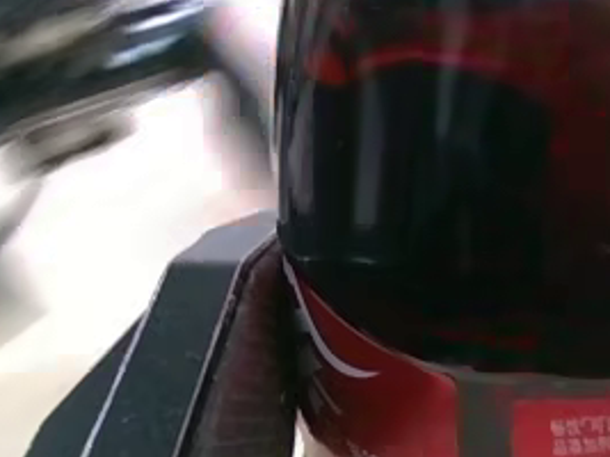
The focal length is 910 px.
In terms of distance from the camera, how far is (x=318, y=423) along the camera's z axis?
7.8 centimetres

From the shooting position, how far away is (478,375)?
64 mm

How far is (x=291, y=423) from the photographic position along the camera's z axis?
0.270ft

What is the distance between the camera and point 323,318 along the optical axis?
73mm

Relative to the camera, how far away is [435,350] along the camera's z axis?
6.6 centimetres

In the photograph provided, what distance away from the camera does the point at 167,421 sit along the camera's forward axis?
6.5cm

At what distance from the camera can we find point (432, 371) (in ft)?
0.217

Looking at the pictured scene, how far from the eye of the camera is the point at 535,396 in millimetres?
63

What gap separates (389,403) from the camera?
70mm

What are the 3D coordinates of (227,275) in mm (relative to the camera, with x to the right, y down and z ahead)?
(-6, 4, 77)
